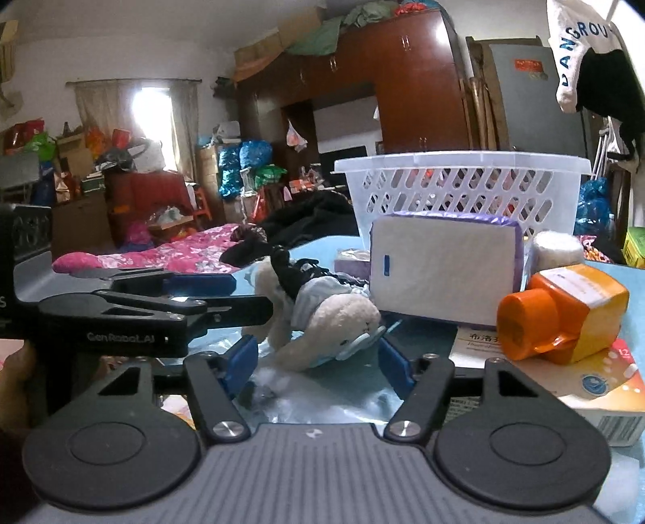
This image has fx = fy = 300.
Range to the orange bottle located at (564,318)?
(A) 4.1 in (B) 2.0 in
Answer: (A) 4.1 in
Find the distance between the cream plush toy located at (334,322) and the purple-and-white tissue pack located at (443,270).
(A) 1.1 in (B) 4.6 in (C) 2.8 in (D) 1.7 in
Answer: (C) 2.8 in
Tell me if the purple-and-white tissue pack located at (443,270) is nearer to the camera than 4.1 in.
(A) Yes (B) No
Answer: (B) No
Looking at this photo, is pixel (440,99) or the cream plush toy located at (334,322) farther from where the picture was taken?
(A) pixel (440,99) (B) the cream plush toy located at (334,322)
Answer: (A) pixel (440,99)
What depth would a depth sensor at the camera report for pixel (475,329)?
(A) 9.8 in (B) 6.3 in
Answer: (B) 6.3 in
Camera distance of pixel (201,252)?
(A) 158.0 in (B) 98.4 in (C) 61.3 in (D) 38.2 in
Answer: (C) 61.3 in
From where the camera stands, is pixel (88,147) or pixel (250,411) closer?
(A) pixel (88,147) (B) pixel (250,411)
Answer: (B) pixel (250,411)
